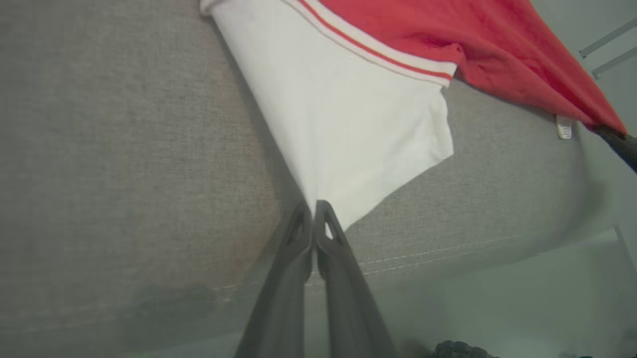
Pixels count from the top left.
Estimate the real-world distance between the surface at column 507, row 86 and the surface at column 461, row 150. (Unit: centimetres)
about 8.1 cm

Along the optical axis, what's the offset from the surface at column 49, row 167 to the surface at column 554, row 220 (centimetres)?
about 15.1 cm

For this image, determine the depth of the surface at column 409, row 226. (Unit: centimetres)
about 15.2 cm

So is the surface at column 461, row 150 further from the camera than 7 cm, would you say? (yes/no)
yes

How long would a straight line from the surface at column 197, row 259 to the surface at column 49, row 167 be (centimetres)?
about 6.1 cm

